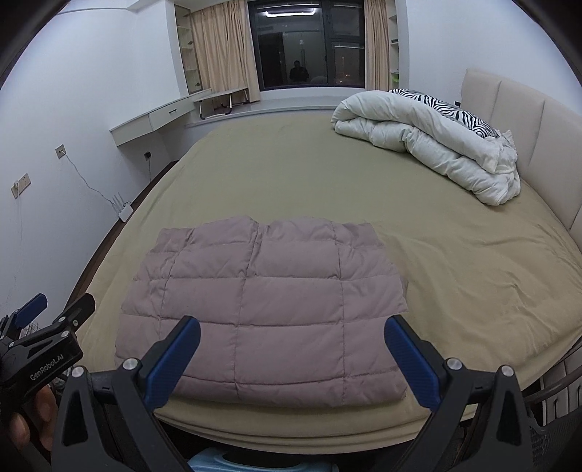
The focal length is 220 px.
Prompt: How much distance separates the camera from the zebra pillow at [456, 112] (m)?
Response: 0.586 m

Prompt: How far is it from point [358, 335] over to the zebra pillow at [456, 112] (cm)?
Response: 96.0 cm

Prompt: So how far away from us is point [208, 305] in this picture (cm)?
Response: 28.2 cm

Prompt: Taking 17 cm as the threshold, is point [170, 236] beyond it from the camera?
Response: yes

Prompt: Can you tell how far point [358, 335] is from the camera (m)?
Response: 0.257 m

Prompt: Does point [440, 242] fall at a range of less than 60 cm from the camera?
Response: yes

